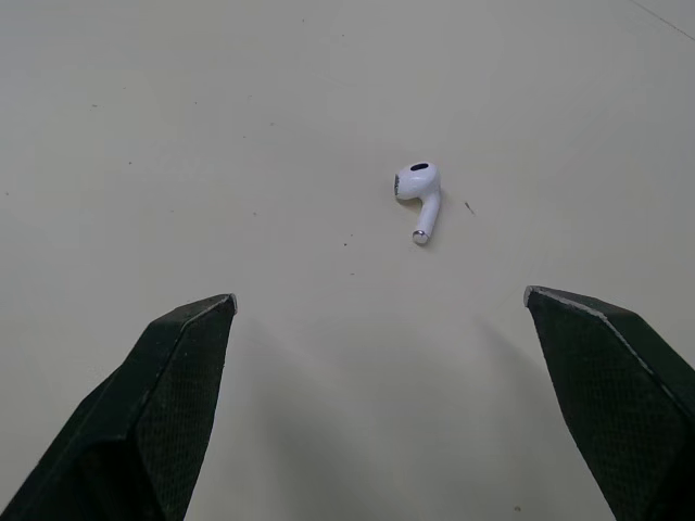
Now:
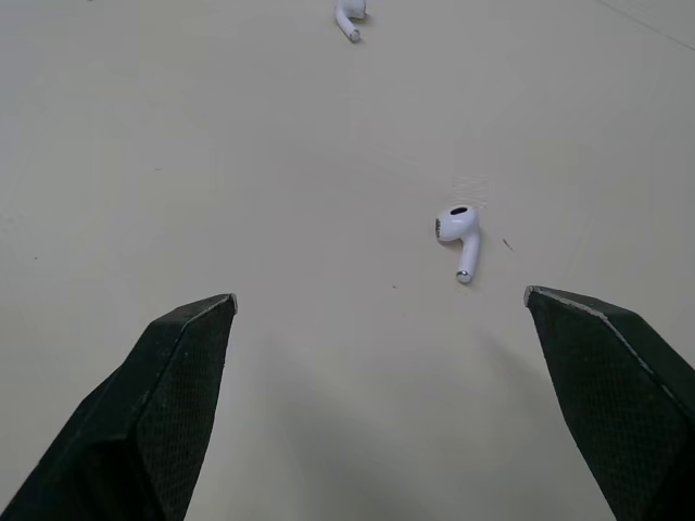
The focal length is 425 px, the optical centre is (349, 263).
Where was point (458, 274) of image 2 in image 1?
[415, 233]
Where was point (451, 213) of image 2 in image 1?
[411, 169]
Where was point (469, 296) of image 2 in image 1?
[426, 258]
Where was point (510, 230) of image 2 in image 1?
[474, 193]
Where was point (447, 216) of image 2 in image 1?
[407, 172]
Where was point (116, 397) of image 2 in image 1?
on the gripper
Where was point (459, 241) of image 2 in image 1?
[418, 200]
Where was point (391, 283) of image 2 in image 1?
[343, 240]
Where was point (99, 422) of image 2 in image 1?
on the gripper
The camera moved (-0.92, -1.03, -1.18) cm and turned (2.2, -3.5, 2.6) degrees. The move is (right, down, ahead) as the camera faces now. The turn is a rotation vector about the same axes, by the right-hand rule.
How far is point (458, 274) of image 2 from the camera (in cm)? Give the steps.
Same point in image 1: (415, 233)
Lens distortion: small
With the camera's turn undone = (415, 233) rotated by (-2.2, 3.5, -2.6) degrees = (441, 246)
Parallax in y = 246 - 274 = -28 px
Pixels from centre = 246 - 263 = -17 px
Depth = (focal length · move down - pixels from centre · move ahead) / parallax = (425 · (-1.03) - (-17) · (-1.18)) / (-28) = (-437.75 - 20.06) / (-28) = -457.81 / (-28) = 16.4 cm
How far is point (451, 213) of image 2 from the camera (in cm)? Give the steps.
Same point in image 1: (411, 169)
Lens distortion: small
With the camera's turn undone = (411, 169) rotated by (-2.2, 3.5, -2.6) degrees = (433, 182)
Parallax in y = 182 - 213 = -31 px
Pixels from centre = 182 - 263 = -81 px
Depth = (focal length · move down - pixels from centre · move ahead) / parallax = (425 · (-1.03) - (-81) · (-1.18)) / (-31) = (-437.75 - 95.58) / (-31) = -533.33 / (-31) = 17.2 cm
